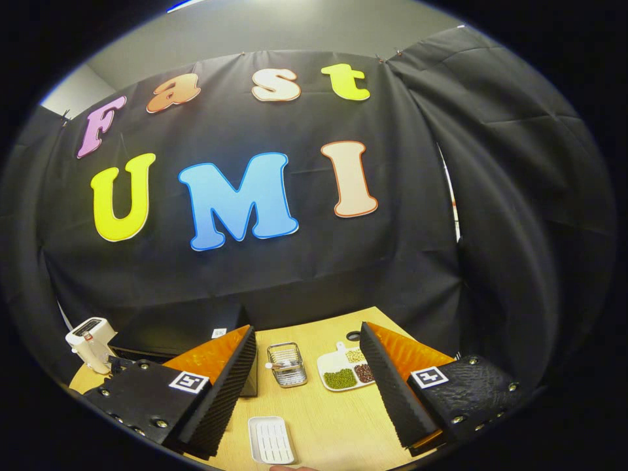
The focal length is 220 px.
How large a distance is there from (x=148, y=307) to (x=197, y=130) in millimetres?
696

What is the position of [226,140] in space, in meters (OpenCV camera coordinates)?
(-0.271, -0.342, 0.557)

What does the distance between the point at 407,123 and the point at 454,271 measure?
2.240 ft

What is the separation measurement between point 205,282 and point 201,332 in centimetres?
24.5

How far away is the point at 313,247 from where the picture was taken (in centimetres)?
64.2

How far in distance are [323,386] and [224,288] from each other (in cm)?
42.4

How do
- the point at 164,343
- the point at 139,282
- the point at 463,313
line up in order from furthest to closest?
the point at 463,313
the point at 139,282
the point at 164,343

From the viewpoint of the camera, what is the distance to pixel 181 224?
1.758 ft

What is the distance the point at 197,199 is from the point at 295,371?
1.926 ft

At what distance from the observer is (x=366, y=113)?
669 mm

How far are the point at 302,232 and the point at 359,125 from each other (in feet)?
1.64

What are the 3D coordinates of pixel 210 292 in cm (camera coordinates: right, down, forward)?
(-31.6, 19.8, 56.8)

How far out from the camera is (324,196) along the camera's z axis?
2.116ft

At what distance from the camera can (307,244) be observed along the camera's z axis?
2.094 feet

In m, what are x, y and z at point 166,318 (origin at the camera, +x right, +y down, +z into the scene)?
(-0.380, 0.243, 0.402)

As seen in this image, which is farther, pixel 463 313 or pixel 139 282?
pixel 463 313

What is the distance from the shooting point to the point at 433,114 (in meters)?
0.61

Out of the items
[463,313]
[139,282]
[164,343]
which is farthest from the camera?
[463,313]

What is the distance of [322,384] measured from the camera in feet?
1.17

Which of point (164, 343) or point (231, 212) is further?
point (231, 212)

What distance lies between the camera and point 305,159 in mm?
627

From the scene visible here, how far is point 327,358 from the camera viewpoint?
17.07 inches
